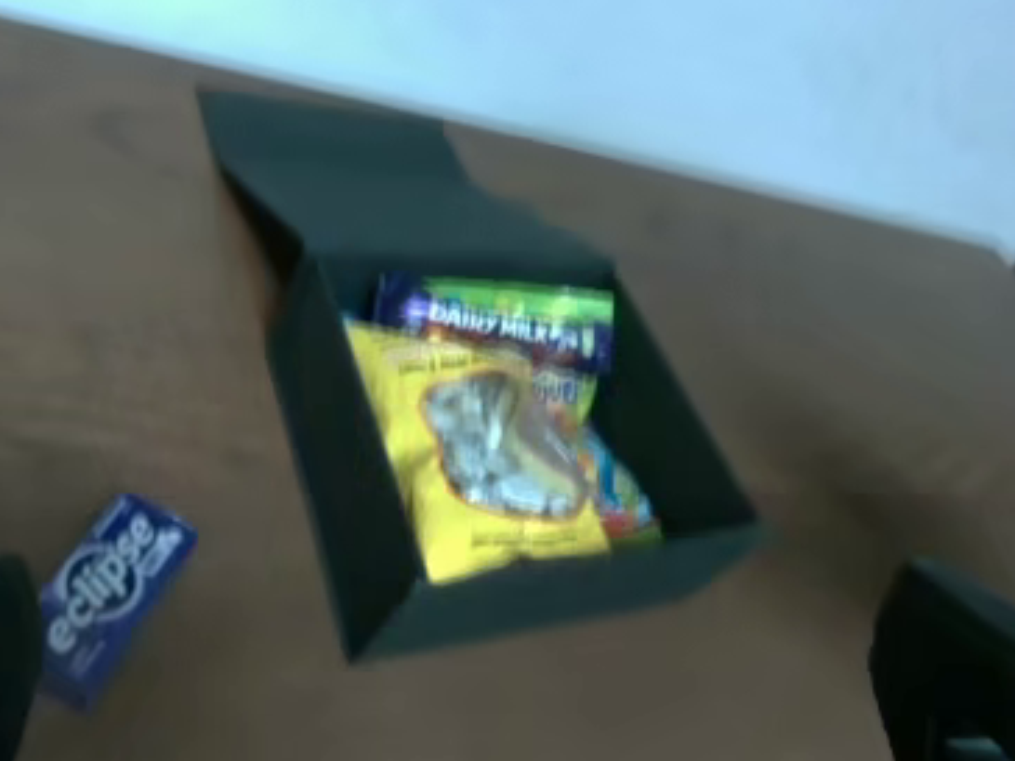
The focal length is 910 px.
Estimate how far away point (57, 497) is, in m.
0.392
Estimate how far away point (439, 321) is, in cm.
47.8
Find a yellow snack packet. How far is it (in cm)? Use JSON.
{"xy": [483, 458], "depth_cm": 40.3}
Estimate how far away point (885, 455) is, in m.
0.682
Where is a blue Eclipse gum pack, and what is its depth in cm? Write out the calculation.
Location: (112, 578)
Edges: (60, 572), (138, 621)
Apparent span = √((138 − 60)² + (621 − 572)²) = 92 px
Physical span ≈ 3.6 cm
Distance = focal length × physical span / apparent span = 910 × 3.6 / 92 = 35.6 cm
